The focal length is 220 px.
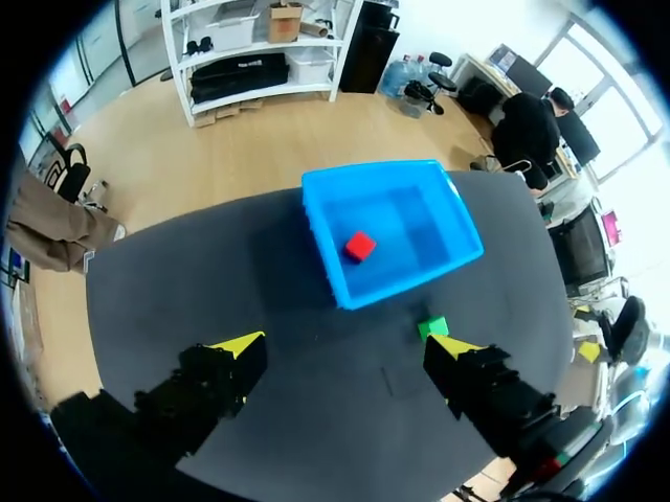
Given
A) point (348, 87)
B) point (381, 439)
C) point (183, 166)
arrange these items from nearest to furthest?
point (381, 439)
point (183, 166)
point (348, 87)

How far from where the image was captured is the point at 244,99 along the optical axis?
1141 millimetres

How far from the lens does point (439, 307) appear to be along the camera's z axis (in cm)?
31.4

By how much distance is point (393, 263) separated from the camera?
0.32m

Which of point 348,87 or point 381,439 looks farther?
point 348,87

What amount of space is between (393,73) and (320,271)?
78.28 inches

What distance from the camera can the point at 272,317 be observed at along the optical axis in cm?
26.2

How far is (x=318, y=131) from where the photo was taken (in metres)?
1.30

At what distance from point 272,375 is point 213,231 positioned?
0.21 metres

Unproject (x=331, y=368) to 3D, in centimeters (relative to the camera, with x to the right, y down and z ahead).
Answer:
(-1.8, 14.5, 25.7)

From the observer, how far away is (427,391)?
27.0 centimetres

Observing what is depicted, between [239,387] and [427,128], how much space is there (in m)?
2.07

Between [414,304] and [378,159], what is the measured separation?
1250 millimetres

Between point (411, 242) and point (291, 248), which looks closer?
point (291, 248)

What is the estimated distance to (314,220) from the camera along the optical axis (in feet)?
0.78

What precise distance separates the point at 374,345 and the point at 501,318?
0.901ft

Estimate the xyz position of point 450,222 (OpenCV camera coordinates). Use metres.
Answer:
(0.170, -0.054, 0.324)

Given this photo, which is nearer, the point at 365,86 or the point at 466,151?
the point at 365,86

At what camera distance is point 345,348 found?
26.9 cm

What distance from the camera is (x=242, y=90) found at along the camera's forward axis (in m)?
1.07

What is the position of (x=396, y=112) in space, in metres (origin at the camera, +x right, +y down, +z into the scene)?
(0.436, -1.224, 1.555)

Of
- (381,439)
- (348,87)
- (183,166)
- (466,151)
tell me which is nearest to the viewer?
(381,439)

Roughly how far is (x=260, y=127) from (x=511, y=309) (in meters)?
1.59
